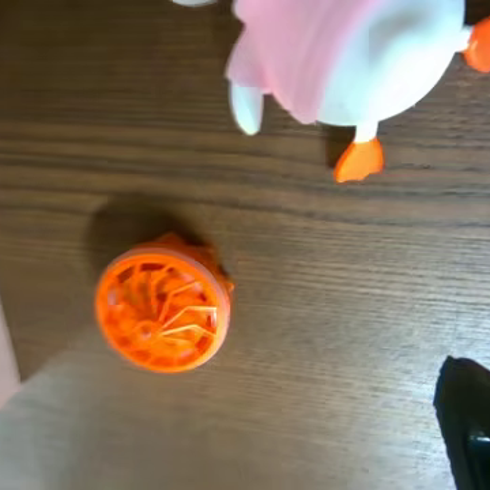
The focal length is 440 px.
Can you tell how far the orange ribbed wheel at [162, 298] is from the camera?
Its depth is about 16 centimeters.

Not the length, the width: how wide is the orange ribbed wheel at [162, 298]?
It measures about 5 centimeters.

